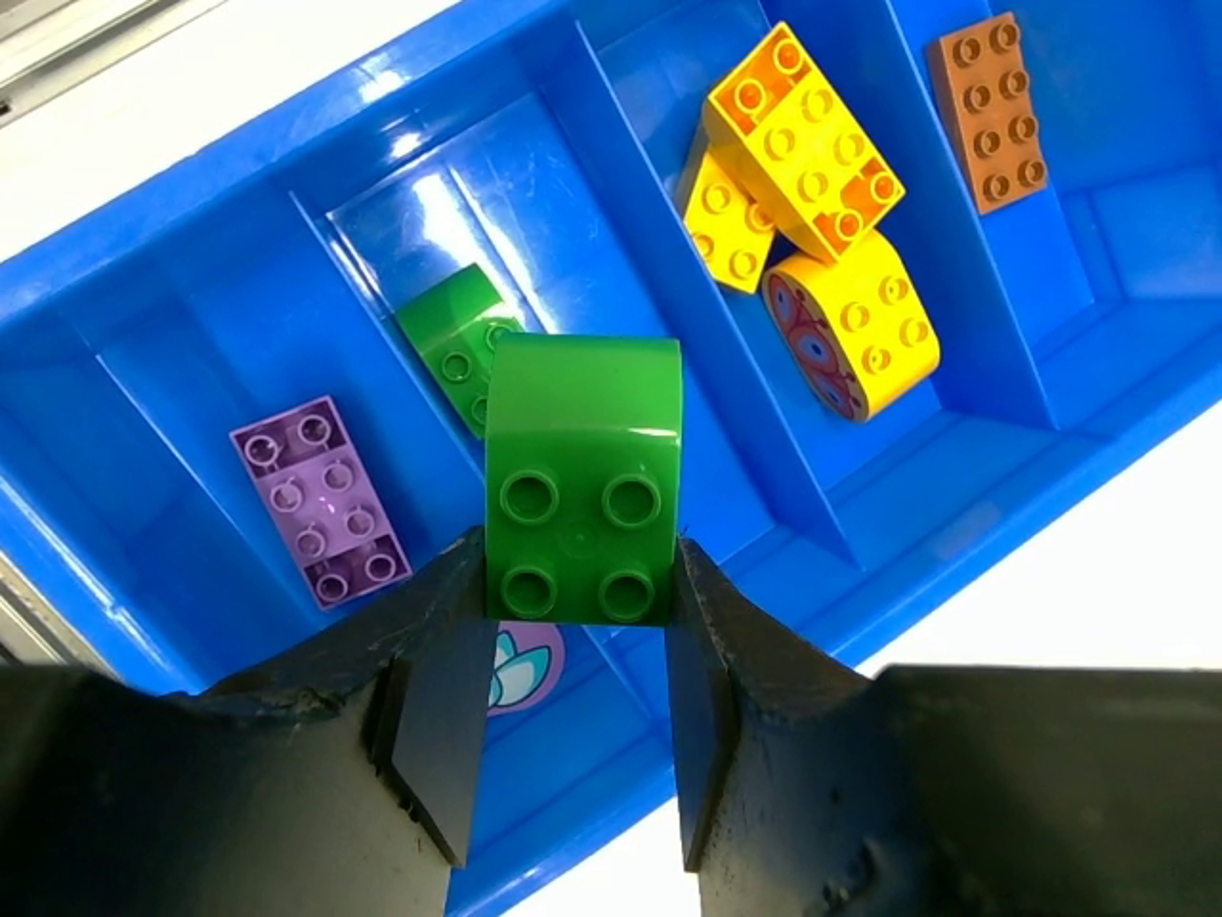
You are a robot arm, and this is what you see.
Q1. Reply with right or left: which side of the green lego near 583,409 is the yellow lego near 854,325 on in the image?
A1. Right

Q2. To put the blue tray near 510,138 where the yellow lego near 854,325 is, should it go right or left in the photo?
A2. Right

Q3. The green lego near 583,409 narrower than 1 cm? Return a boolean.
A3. False

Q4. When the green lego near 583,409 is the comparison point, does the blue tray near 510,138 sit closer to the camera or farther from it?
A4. Farther

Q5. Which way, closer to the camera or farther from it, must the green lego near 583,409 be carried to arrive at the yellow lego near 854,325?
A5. Farther

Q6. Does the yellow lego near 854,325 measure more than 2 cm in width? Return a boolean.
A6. True

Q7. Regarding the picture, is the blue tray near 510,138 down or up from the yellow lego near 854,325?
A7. Up

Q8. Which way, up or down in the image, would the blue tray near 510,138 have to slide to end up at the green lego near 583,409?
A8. Down

